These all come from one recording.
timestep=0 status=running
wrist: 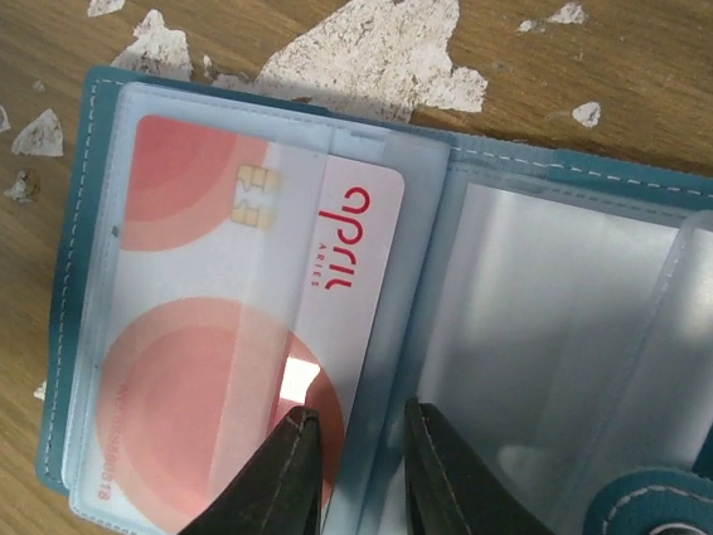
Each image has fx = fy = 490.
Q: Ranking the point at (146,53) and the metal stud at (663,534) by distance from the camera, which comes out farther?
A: the point at (146,53)
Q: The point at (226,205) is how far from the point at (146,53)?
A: 5.0 cm
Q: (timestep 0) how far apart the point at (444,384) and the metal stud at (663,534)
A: 3.8 cm
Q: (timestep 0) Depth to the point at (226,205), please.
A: 9.3 cm
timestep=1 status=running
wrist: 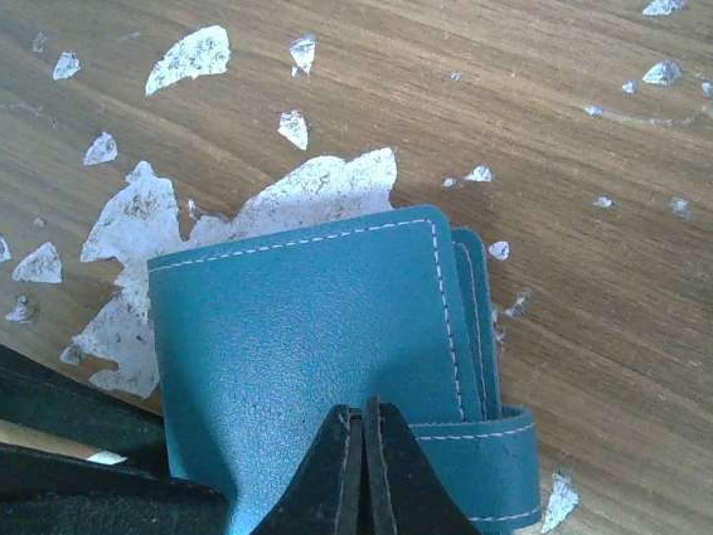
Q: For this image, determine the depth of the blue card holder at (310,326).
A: 10.3 cm
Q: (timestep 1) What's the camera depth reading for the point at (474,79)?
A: 11.4 cm
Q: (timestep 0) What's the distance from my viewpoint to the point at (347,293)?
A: 9.0 cm
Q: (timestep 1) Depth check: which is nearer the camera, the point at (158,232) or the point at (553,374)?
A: the point at (553,374)
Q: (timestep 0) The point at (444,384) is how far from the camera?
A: 8.9 cm
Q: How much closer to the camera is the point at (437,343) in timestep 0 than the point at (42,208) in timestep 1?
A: 5.3 cm
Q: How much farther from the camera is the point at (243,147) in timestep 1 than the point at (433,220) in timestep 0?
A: 4.1 cm
